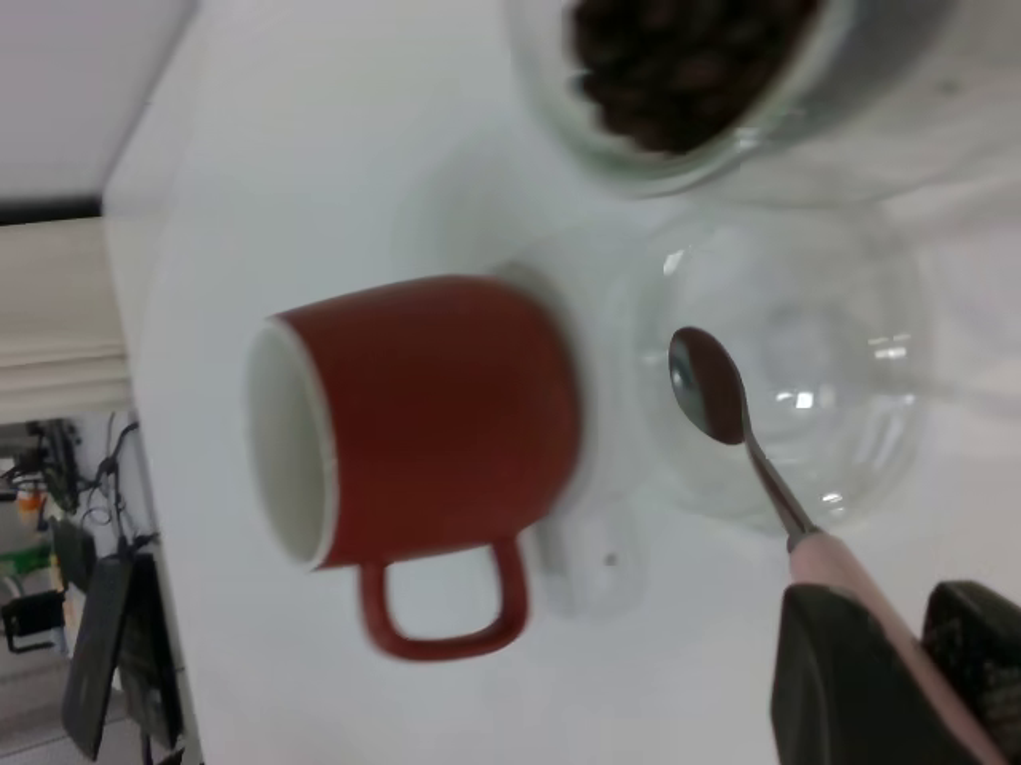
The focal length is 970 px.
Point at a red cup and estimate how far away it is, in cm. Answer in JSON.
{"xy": [433, 423], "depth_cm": 28.3}
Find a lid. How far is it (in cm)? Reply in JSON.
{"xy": [798, 384], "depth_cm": 24.1}
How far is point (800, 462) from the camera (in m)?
0.245
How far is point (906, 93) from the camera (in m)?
0.206
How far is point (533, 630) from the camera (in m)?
0.365
